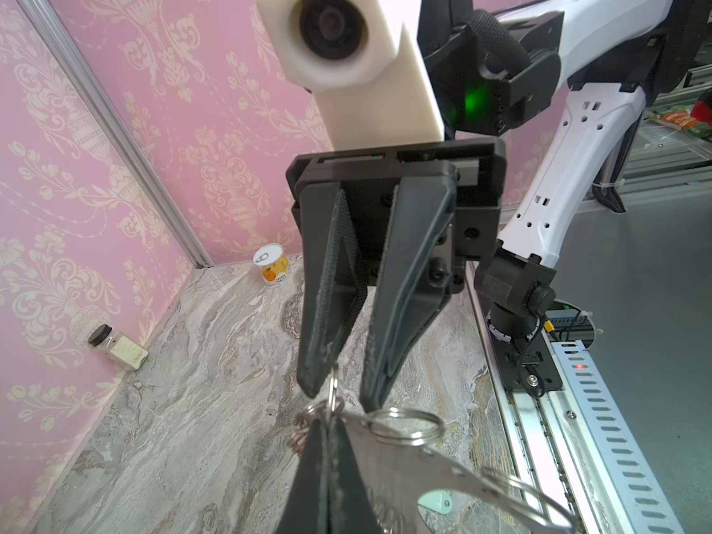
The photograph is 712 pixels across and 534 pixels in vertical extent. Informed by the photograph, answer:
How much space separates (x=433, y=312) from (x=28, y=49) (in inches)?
32.80

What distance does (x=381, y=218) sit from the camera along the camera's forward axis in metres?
0.14

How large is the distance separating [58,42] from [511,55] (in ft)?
2.63

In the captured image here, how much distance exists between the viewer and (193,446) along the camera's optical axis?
47.2 centimetres

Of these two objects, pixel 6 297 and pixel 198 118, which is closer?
pixel 6 297

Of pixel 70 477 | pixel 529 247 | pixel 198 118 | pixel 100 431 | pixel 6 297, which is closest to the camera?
pixel 529 247

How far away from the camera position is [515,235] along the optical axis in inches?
16.05

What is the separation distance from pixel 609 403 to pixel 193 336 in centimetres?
72.3

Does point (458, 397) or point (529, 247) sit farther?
point (458, 397)

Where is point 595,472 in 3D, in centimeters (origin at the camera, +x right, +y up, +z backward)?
(26.4, -21.4, -36.4)

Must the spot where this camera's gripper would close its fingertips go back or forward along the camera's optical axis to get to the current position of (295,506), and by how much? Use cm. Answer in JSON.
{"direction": "back", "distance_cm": 3.2}

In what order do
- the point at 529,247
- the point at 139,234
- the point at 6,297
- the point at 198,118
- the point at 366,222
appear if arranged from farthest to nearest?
the point at 139,234 → the point at 198,118 → the point at 6,297 → the point at 529,247 → the point at 366,222

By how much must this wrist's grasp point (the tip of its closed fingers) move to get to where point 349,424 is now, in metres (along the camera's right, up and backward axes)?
(0.001, -0.109, -0.233)

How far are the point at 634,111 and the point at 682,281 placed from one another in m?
0.30

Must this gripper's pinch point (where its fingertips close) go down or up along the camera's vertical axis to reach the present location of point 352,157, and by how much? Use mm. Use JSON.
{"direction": "up", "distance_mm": 99}

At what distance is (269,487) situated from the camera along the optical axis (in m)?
0.41

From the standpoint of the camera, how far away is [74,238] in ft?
1.80

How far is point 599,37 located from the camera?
27.4 cm

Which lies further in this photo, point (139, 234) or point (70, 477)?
point (139, 234)

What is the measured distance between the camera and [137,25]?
1.729 feet

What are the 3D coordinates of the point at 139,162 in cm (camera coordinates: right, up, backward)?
(-53.1, 24.0, -68.1)

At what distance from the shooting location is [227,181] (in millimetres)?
727

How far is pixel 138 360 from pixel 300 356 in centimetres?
69.0

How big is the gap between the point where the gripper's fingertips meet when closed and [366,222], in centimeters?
8.3

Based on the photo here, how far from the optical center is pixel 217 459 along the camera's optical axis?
45.0 cm

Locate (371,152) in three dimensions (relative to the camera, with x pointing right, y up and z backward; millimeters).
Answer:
(7, 51, -142)

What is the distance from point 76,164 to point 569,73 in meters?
0.81
